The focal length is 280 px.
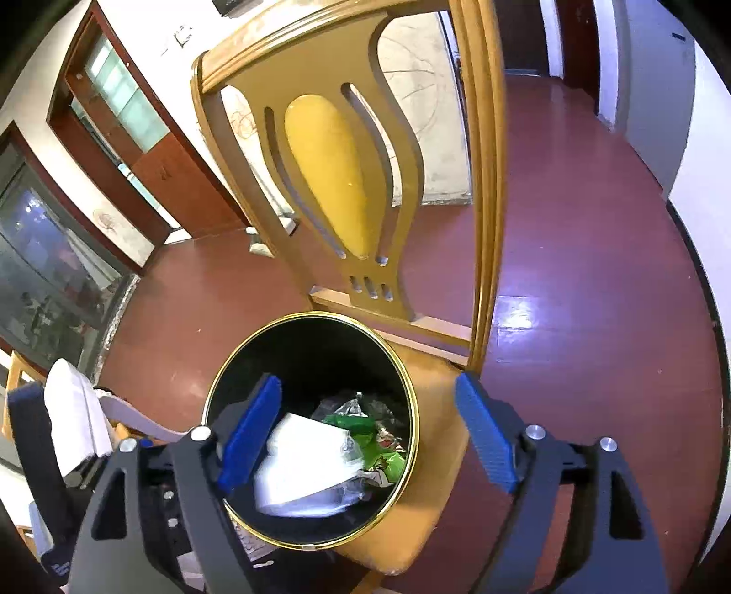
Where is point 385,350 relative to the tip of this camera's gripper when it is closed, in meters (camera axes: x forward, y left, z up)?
(0.109, -0.012, -0.006)

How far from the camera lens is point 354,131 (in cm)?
23.8

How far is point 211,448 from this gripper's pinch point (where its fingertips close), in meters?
0.080

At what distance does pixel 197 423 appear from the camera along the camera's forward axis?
1055 mm

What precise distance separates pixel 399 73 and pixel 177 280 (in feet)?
6.524

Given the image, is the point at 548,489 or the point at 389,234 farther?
the point at 389,234

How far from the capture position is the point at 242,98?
892 millimetres

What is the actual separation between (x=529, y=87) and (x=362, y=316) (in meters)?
2.989

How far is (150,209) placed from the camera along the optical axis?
2120 millimetres

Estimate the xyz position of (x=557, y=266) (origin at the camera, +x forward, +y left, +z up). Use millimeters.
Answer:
(911, -730, 138)

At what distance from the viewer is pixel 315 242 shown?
1398 mm

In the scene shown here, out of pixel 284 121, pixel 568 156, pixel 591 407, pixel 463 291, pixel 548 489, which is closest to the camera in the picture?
pixel 548 489

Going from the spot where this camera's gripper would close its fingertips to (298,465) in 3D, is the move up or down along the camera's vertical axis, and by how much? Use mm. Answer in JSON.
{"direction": "down", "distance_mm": 127}

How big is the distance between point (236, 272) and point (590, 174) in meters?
2.125

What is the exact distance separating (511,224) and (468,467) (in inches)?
38.28

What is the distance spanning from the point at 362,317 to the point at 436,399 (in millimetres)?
203

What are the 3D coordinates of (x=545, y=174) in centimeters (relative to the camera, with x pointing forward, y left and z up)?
(116.4, -93.6, 67.8)

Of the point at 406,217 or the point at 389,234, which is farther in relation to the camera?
the point at 389,234

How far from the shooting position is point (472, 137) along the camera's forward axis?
0.176m

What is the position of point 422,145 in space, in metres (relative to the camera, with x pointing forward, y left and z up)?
(1.022, -0.220, 0.651)

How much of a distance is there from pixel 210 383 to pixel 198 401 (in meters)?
0.125

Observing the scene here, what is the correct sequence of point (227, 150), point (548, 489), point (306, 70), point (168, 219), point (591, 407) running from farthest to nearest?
point (168, 219) > point (591, 407) > point (227, 150) > point (306, 70) > point (548, 489)

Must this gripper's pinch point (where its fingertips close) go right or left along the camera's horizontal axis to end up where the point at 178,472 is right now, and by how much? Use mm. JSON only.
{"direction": "left", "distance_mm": 53}

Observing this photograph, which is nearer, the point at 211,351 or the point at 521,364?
the point at 521,364

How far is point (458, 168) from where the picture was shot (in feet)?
3.549

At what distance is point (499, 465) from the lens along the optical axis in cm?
6.9

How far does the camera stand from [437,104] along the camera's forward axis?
0.840 metres
